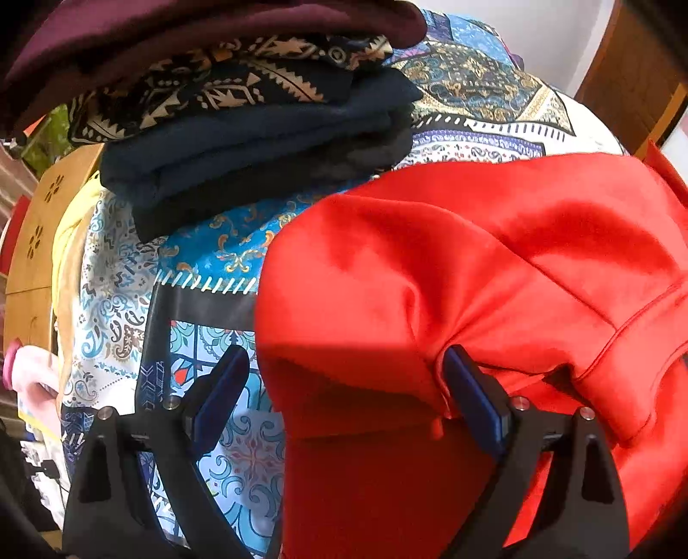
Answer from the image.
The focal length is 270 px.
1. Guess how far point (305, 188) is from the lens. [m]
0.211m
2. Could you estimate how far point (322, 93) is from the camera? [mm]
136mm
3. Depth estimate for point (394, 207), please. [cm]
11.2cm
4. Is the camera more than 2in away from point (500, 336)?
Yes
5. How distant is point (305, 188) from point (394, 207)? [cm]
12.1cm
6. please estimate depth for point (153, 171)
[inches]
5.2in
